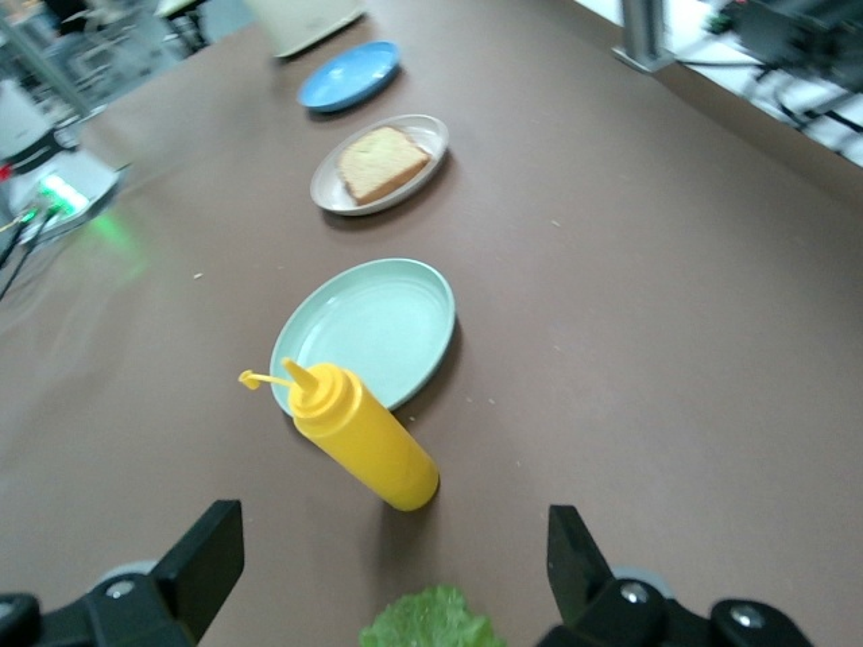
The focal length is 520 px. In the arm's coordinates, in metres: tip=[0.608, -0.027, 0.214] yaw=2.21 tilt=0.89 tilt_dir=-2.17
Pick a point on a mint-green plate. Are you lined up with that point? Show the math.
Mint-green plate: at (379, 320)
Going straight down, the gripper lands at: (549, 633)
Offset right in the picture ≈ -0.128 m
Offset up in the picture ≈ 0.295 m
Picture right, in the arm's axes = (cos(yaw), sin(yaw)) = (cos(2.21), sin(2.21)) = (-0.597, 0.803)
Picture up, in the arm's axes = (-sin(yaw), cos(yaw)) = (-0.803, -0.597)
Move = offset right × picture right + offset up × picture up = -0.128 × (-0.597, 0.803) + 0.295 × (-0.803, -0.597) = (-0.160, -0.279) m
Goal = tip + move = (0.608, -0.027) + (-0.160, -0.279) = (0.448, -0.306) m
Distance to move = √((-0.160)² + (-0.279)²) = 0.322 m
Lined up (within 0.02 m)? 0.322 ≥ 0.02, so no
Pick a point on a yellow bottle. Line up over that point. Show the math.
Yellow bottle: at (340, 417)
Going straight down, the gripper lands at: (549, 633)
Offset right in the picture ≈ -0.077 m
Offset up in the picture ≈ 0.096 m
Picture right, in the arm's axes = (cos(yaw), sin(yaw)) = (cos(2.21), sin(2.21)) = (-0.597, 0.803)
Picture up, in the arm's axes = (-sin(yaw), cos(yaw)) = (-0.803, -0.597)
Move = offset right × picture right + offset up × picture up = -0.077 × (-0.597, 0.803) + 0.096 × (-0.803, -0.597) = (-0.031, -0.119) m
Goal = tip + move = (0.608, -0.027) + (-0.031, -0.119) = (0.577, -0.146) m
Distance to move = √((-0.031)² + (-0.119)²) = 0.123 m
Already lined up (within 0.02 m)? 0.123 ≥ 0.02, so no
